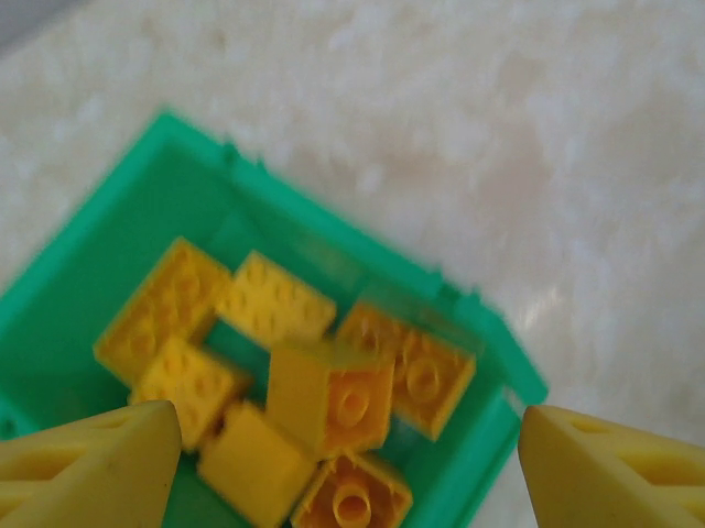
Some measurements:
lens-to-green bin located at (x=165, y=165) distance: 6.5 in
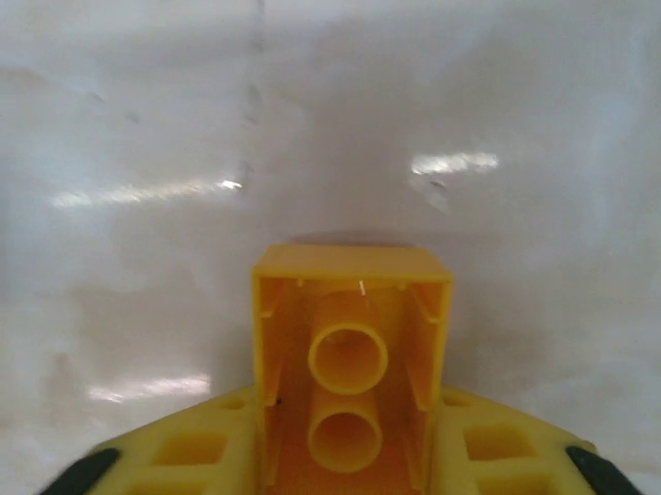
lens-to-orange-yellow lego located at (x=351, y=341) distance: 3.2 in
